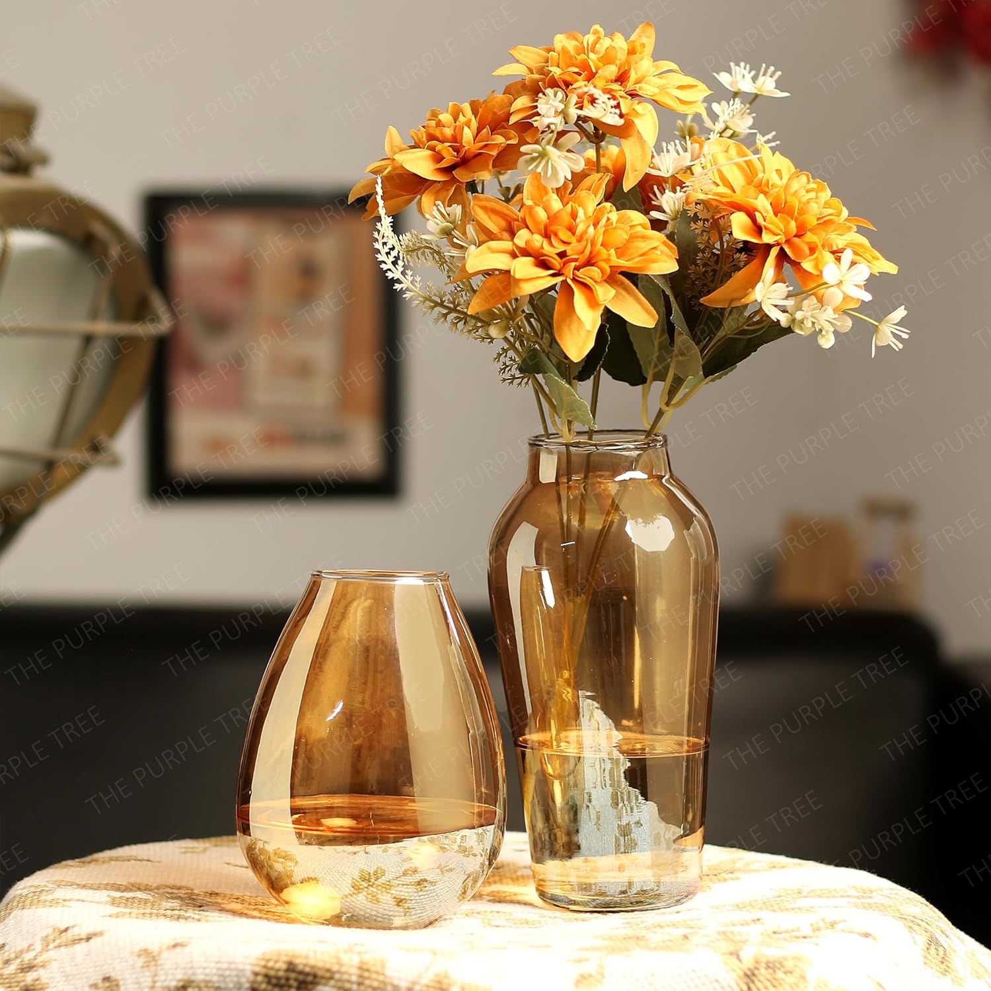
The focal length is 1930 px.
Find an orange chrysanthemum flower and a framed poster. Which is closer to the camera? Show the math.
Orange chrysanthemum flower: at (568, 257), depth ≈ 86.7 cm
Framed poster: at (269, 349), depth ≈ 228.8 cm
Comparison: 86.7 < 228.8
Closer to the camera: orange chrysanthemum flower
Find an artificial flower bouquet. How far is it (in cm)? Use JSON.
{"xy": [616, 229], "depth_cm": 87.2}
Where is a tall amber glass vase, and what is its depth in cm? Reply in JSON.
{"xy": [608, 669], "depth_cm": 93.2}
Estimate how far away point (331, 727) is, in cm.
88.5
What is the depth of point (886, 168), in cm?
221.1
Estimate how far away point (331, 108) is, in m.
2.27
